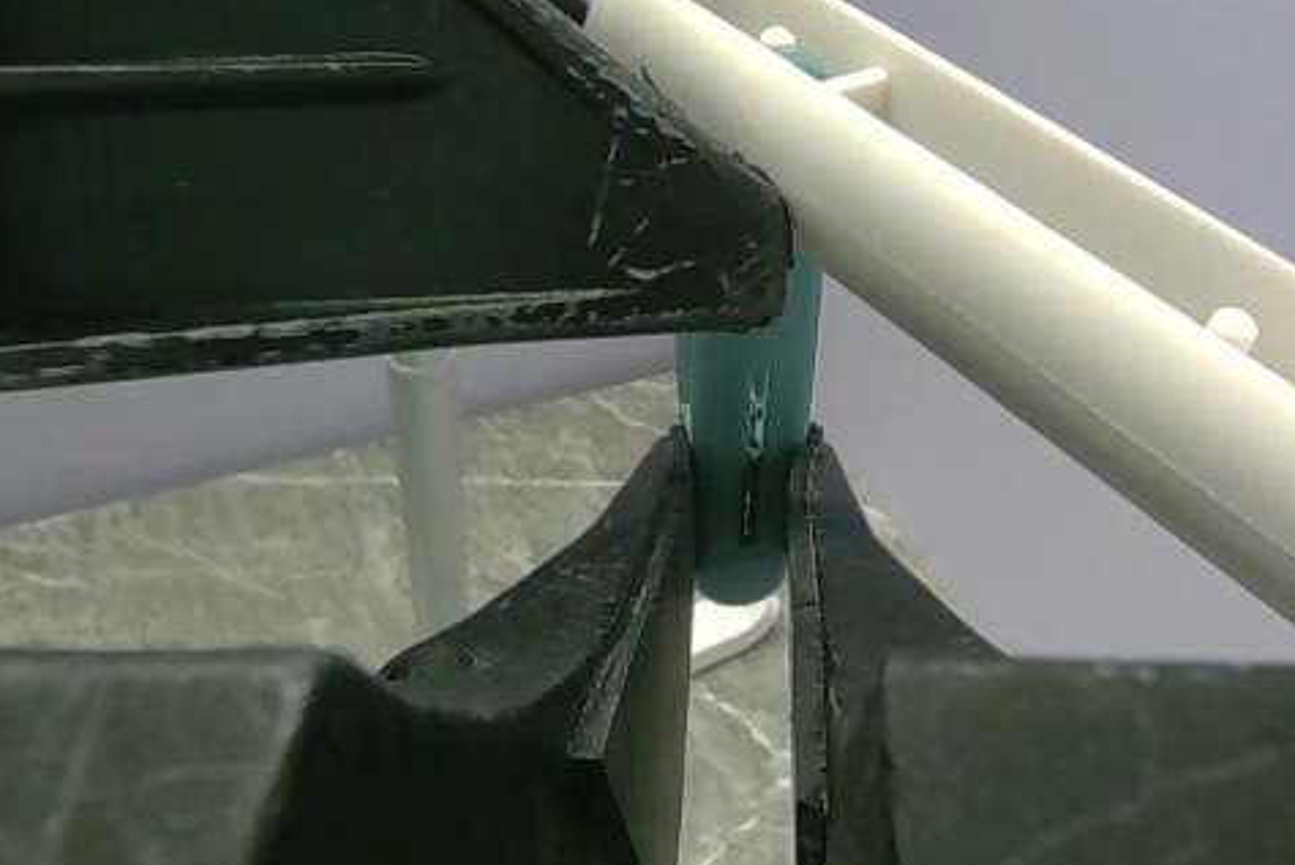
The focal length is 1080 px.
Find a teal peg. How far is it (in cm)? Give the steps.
Location: (751, 380)
Opposite edges: (683, 420), (805, 432)
Size in pixels = √((805 - 683)² + (432 - 420)²) = 123 px
True size ≈ 1.5 cm
Distance from the camera = focal length · true size / size in pixels = 1080 · 1.5 / 123 = 13.2 cm
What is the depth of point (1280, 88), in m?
0.422
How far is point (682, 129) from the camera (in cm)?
9.7
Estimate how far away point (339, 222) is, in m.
0.095
